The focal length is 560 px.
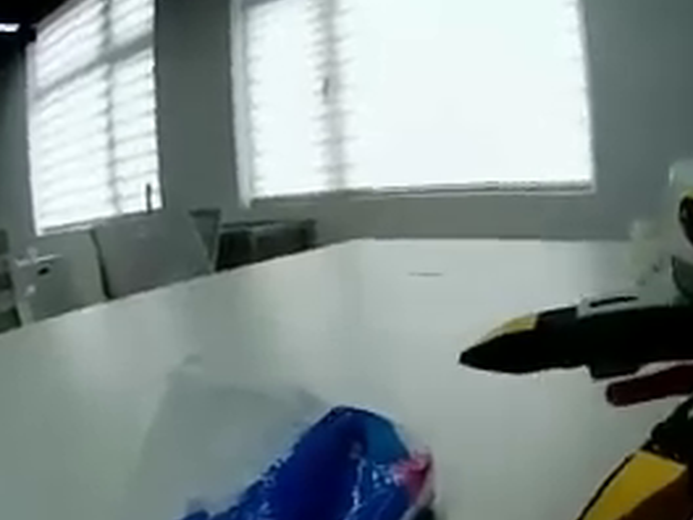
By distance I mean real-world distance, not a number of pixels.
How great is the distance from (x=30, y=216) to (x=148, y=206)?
65.99 inches

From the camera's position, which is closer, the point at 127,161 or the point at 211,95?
the point at 211,95

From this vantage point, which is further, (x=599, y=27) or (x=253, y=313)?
(x=599, y=27)

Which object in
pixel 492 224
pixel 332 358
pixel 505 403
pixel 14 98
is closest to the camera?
pixel 505 403

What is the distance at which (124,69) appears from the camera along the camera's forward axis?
11.189 feet

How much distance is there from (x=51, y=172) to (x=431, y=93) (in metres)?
3.26

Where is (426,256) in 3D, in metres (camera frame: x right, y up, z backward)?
(0.193, 0.010, -1.346)

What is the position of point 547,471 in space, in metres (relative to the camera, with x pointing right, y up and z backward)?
(0.123, -0.129, -0.309)

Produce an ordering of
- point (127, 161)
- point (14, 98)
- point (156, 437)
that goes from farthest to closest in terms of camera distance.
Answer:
point (14, 98) → point (127, 161) → point (156, 437)

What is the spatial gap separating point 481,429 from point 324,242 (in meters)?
2.30

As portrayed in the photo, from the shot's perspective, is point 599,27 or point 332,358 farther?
point 599,27

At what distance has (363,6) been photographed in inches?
95.45

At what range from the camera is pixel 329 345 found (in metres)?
0.64

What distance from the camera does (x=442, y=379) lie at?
49.5 cm

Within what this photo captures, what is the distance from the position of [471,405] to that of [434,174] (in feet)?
6.54

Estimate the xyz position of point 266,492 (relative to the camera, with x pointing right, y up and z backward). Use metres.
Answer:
(-0.035, -0.095, -0.216)

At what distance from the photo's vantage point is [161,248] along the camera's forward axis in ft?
6.19

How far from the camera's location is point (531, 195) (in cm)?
208.5

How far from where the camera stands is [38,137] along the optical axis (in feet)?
13.53

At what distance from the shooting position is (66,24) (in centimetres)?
378.5

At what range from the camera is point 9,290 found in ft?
7.54

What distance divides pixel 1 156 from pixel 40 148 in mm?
635

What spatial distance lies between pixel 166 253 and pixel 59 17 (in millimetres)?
3305
